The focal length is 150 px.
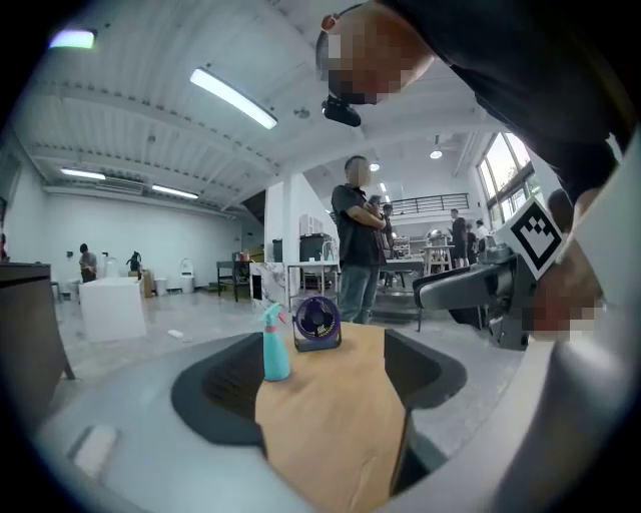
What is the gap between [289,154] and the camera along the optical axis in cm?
257.5

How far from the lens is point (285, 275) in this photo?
260.0 centimetres

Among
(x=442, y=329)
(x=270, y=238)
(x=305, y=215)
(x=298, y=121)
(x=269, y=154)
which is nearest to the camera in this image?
(x=442, y=329)

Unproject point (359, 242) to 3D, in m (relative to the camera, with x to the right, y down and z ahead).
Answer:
(0.238, -0.102, 0.970)

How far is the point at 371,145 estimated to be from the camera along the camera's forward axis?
6.667 feet

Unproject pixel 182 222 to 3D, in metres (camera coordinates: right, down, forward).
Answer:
(-4.150, -1.058, 3.486)

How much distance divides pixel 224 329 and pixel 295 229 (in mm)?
1996

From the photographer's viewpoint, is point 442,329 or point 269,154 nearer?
point 442,329

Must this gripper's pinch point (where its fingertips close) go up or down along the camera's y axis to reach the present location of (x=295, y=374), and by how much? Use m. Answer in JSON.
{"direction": "down", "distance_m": 0.264}

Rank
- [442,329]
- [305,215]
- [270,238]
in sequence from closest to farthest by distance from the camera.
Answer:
[442,329] → [270,238] → [305,215]

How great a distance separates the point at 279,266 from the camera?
8.522ft

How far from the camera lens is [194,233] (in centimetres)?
381.9

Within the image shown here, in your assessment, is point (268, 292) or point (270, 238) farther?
point (270, 238)

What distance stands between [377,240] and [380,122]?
2.174 m

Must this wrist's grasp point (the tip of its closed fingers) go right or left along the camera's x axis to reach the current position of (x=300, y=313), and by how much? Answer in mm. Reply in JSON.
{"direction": "left", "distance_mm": 81}

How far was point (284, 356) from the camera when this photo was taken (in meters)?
0.346

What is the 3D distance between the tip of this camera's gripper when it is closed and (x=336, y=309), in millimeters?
411

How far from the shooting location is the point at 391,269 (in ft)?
5.109

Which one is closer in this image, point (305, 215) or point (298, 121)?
point (298, 121)

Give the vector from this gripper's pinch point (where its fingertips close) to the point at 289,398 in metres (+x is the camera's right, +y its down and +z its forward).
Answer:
(-0.081, 0.261, 0.154)

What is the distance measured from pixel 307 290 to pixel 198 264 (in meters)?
3.805

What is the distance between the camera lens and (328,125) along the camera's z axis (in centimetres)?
190.2

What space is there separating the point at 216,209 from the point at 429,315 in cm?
595.6

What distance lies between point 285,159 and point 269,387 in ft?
11.193

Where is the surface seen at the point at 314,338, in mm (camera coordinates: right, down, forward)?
(-25, 265, 467)

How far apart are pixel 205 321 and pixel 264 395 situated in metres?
2.081

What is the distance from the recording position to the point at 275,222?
11.289 feet
